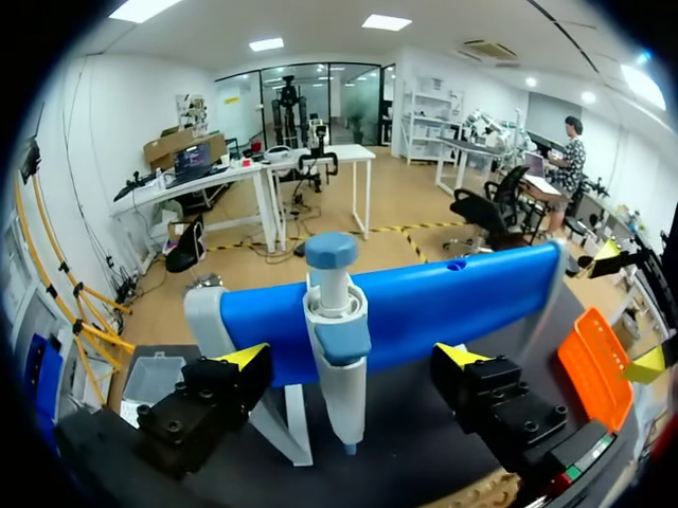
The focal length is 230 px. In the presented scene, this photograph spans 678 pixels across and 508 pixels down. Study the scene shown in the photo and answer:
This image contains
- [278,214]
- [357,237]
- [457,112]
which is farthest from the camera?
[457,112]

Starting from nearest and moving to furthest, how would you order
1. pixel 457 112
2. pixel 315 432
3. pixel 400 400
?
1. pixel 315 432
2. pixel 400 400
3. pixel 457 112

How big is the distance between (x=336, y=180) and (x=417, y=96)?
2.483 meters

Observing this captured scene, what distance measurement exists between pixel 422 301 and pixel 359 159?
1.536 metres

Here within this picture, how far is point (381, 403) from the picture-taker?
290 millimetres

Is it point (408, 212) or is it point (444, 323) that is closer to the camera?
point (444, 323)

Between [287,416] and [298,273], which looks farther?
[298,273]

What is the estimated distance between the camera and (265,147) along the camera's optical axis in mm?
4626

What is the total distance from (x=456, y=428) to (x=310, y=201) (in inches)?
102.32

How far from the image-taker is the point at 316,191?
2.806 meters

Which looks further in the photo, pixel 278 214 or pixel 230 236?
pixel 230 236

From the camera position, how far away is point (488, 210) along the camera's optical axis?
1274mm

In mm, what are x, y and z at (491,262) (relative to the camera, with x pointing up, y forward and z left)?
(1, 127, -92)

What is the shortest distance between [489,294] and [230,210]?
295.2 cm

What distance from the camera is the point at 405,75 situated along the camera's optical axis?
10.064 feet

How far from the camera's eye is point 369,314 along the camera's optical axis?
0.116 meters

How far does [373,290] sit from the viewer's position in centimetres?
11.4

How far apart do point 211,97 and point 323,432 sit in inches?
225.38

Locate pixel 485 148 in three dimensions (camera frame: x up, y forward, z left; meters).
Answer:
(1.639, 2.433, -1.906)

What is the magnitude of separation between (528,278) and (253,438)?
387 millimetres

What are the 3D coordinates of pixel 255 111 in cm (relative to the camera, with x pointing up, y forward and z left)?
(356.7, 399.0, 218.9)

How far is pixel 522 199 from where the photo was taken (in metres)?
2.135

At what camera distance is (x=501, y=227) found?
122.7cm
